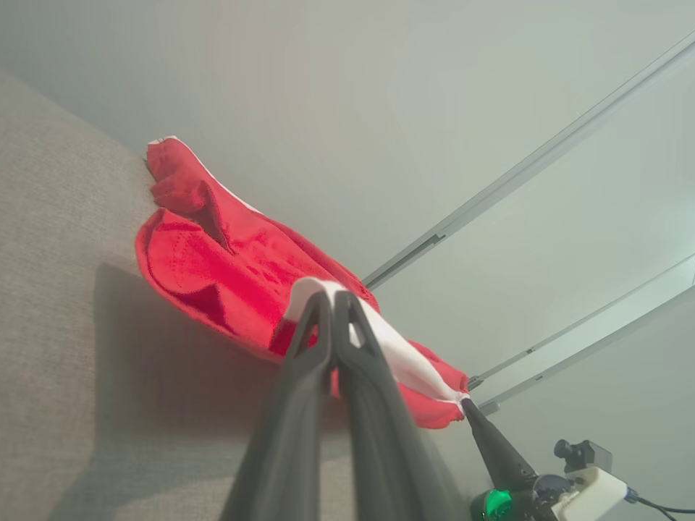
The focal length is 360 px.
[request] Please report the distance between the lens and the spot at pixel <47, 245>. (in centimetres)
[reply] 17.2
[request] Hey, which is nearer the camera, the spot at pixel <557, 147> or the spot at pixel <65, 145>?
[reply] spot at pixel <65, 145>
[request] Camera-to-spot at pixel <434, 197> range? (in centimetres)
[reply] 79.8
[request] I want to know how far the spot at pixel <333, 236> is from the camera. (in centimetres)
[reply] 79.9
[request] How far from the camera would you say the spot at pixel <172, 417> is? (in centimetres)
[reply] 16.5
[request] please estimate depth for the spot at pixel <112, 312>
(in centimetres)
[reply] 17.7
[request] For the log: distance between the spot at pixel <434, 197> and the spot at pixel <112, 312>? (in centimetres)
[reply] 71.4
